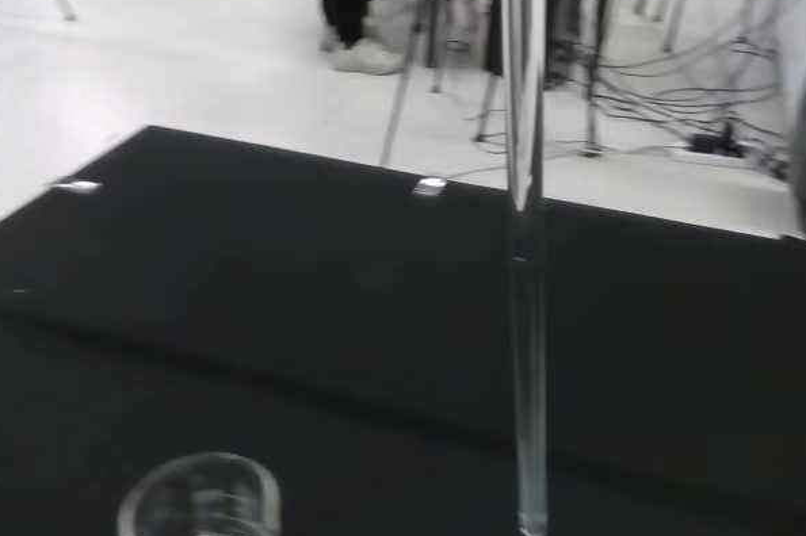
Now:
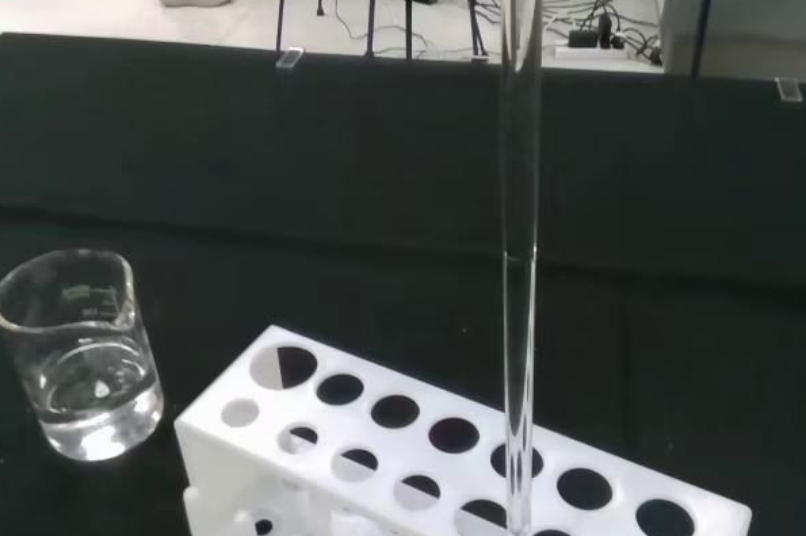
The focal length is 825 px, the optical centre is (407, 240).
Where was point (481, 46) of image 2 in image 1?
[593, 140]
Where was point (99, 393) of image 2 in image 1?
out of view
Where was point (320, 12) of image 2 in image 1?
[435, 89]
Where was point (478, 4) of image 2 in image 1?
[596, 95]
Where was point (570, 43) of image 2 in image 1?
[688, 147]
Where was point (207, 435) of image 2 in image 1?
out of view
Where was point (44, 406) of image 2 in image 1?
out of view
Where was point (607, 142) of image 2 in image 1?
[776, 336]
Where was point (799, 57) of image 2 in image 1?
out of view
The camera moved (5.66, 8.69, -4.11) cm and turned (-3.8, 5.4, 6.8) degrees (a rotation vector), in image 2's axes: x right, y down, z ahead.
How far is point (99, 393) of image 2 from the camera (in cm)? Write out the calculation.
Match in image 1: out of view, so can't triangulate
Depth by eye ≈ 43.2 cm
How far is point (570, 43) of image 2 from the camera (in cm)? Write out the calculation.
Match in image 1: (688, 147)
Lens distortion: small
Without the rotation = (688, 147) rotated by (3.8, -5.4, -6.8) degrees = (591, 67)
Disparity in y = 67 − 43 = 24 px
Pixels from centre = 67 − 240 = -173 px
Depth = (focal length × move down − pixels from centre × move ahead) / disparity = (825 × 8.69 − (-173) × (-4.11)) / 24 = (7169.25 − 711.03) / 24 = 6458.22 / 24 = 269.1 cm
